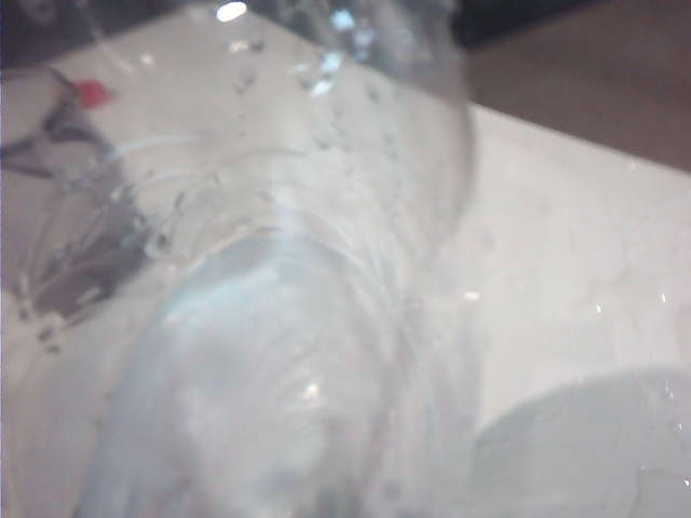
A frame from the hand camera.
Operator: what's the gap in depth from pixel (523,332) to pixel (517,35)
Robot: 164.4 cm.
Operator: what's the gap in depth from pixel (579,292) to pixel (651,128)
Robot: 116.1 cm.
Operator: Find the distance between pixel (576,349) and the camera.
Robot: 22.3 cm.
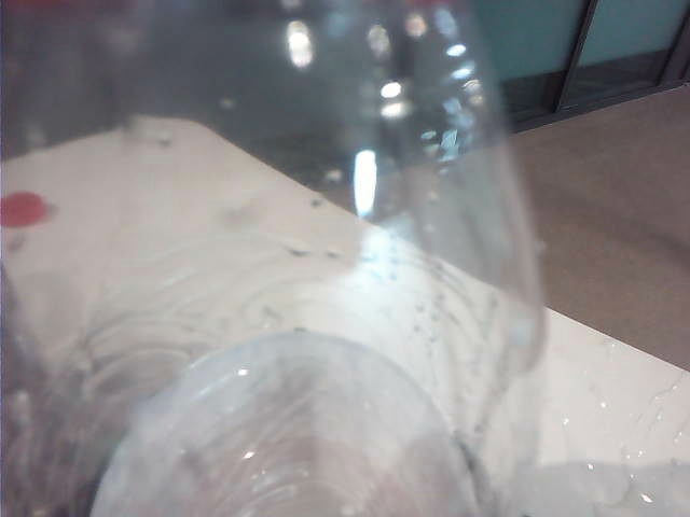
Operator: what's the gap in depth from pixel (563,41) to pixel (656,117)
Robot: 43.2 cm.
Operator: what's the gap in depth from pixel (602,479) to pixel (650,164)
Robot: 181.0 cm.
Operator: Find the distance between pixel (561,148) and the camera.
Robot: 211.4 cm.
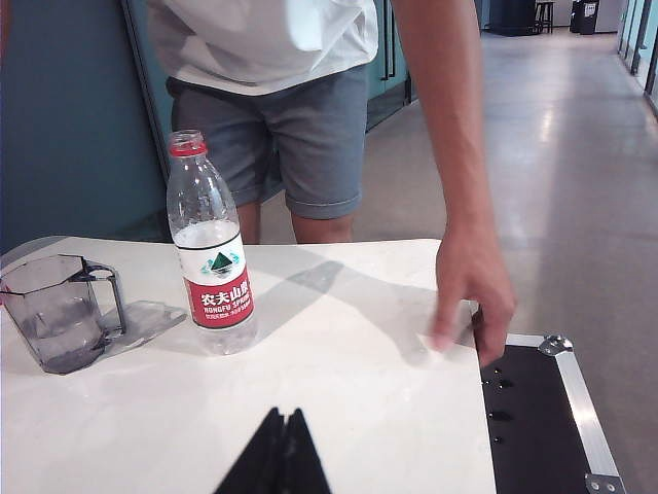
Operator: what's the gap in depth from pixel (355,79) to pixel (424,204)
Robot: 171.8 cm.
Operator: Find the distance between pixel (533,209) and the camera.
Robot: 237.1 cm.
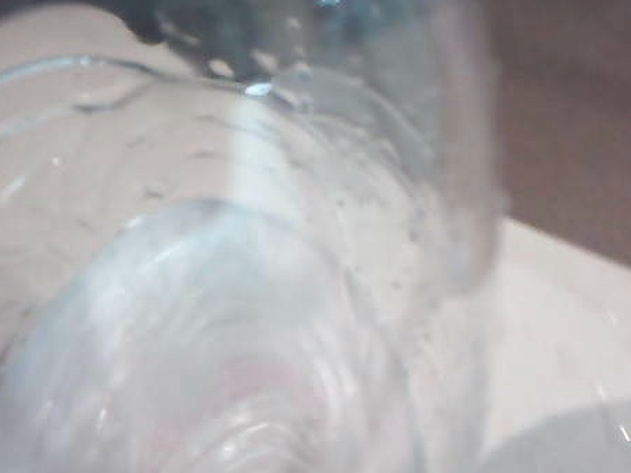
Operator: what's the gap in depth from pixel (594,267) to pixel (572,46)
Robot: 154.1 cm.
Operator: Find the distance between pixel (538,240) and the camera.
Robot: 33.0 cm.
